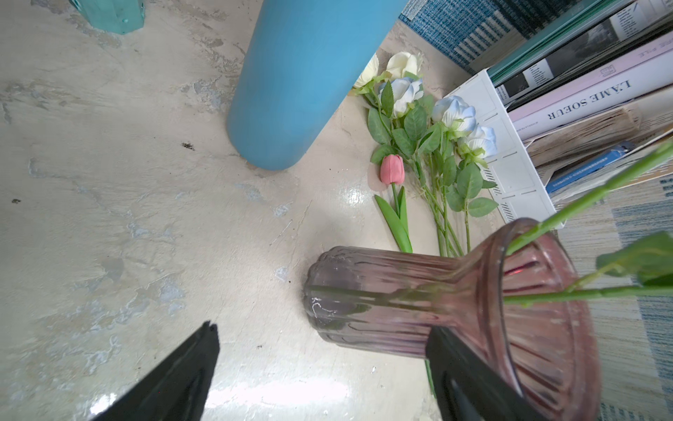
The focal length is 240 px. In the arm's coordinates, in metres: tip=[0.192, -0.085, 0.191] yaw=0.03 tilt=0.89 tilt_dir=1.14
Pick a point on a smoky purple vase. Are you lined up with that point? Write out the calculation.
Smoky purple vase: pixel (419, 302)
Spot straight below the gripper: (242, 304)
Error right in the image ≈ 0.082 m
Error up in the image ≈ 0.008 m
Image right, in the arm's axes = (cos(yaw), sin(yaw)) = (cos(0.03), sin(0.03)) = (1.000, 0.030)
Image up, in the arm's axes = (-sin(yaw), cos(yaw)) = (-0.030, 1.000)
Move = error right · image right + error up · image up = 0.082 · (1.000, 0.030) + 0.008 · (-0.030, 1.000) = (0.082, 0.010) m
Target = tip + move = (0.192, -0.085) + (0.082, 0.010) = (0.274, -0.075) m
Distance to move = √(0.082² + 0.010²) = 0.083 m
Lined up (within 0.02 m)? 0.083 ≥ 0.02, so no
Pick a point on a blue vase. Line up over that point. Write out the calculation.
Blue vase: pixel (291, 83)
Spot straight below the gripper: (242, 304)
Error right in the image ≈ -0.006 m (measured in the arm's xy plane; from this camera angle, the point appears right of the landing spot)
Error up in the image ≈ 0.147 m
Image right, in the arm's axes = (cos(yaw), sin(yaw)) = (cos(0.03), sin(0.03)) = (1.000, 0.030)
Image up, in the arm's axes = (-sin(yaw), cos(yaw)) = (-0.030, 1.000)
Move = error right · image right + error up · image up = -0.006 · (1.000, 0.030) + 0.147 · (-0.030, 1.000) = (-0.010, 0.147) m
Target = tip + move = (0.192, -0.085) + (-0.010, 0.147) = (0.182, 0.062) m
Distance to move = √((-0.010)² + 0.147²) = 0.147 m
Lined up before the move (within 0.02 m)? 0.147 ≥ 0.02, so no
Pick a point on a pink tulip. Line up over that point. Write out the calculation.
Pink tulip: pixel (391, 169)
Spot straight below the gripper: (242, 304)
Error right in the image ≈ 0.191 m
Error up in the image ≈ 0.171 m
Image right, in the arm's axes = (cos(yaw), sin(yaw)) = (cos(0.03), sin(0.03)) = (1.000, 0.030)
Image up, in the arm's axes = (-sin(yaw), cos(yaw)) = (-0.030, 1.000)
Move = error right · image right + error up · image up = 0.191 · (1.000, 0.030) + 0.171 · (-0.030, 1.000) = (0.186, 0.177) m
Target = tip + move = (0.192, -0.085) + (0.186, 0.177) = (0.378, 0.092) m
Distance to move = √(0.186² + 0.177²) = 0.257 m
Lined up before the move (within 0.02 m)? 0.257 ≥ 0.02, so no
